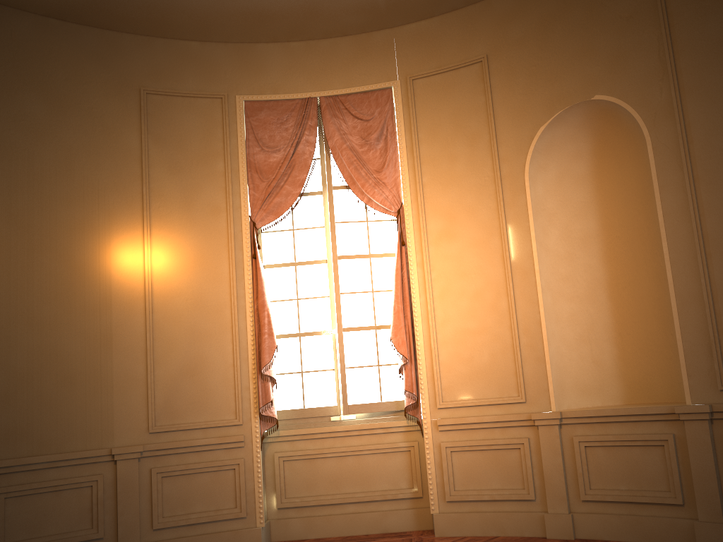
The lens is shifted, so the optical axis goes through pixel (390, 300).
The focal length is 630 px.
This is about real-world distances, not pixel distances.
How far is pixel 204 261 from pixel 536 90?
2.98m

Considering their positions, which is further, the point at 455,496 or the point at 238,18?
the point at 238,18

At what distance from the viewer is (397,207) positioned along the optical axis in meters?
5.27

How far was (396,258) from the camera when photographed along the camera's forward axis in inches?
202

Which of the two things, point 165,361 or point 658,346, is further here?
point 165,361

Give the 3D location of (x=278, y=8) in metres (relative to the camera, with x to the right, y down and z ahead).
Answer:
(-0.90, -2.36, 5.06)

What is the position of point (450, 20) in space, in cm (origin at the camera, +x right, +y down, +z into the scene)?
(51, -237, 529)

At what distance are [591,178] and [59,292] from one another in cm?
418

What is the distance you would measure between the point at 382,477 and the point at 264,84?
11.6 ft

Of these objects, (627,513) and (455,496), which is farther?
(455,496)

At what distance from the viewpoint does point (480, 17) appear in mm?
5182

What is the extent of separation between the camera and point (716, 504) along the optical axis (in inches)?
151

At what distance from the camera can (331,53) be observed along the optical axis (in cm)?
552

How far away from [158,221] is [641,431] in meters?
3.98

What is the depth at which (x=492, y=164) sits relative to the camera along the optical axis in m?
5.01

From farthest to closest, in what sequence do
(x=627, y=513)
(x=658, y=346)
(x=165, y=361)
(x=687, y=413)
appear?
(x=165, y=361) → (x=658, y=346) → (x=627, y=513) → (x=687, y=413)

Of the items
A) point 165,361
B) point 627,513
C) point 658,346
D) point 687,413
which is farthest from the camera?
point 165,361

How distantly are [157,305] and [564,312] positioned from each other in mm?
3194

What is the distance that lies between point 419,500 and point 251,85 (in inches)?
150

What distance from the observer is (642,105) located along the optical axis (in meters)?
4.34

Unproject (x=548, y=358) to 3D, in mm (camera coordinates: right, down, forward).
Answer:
(1177, 433, 4650)

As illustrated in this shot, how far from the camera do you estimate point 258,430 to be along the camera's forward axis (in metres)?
5.00

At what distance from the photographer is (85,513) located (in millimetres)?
4500
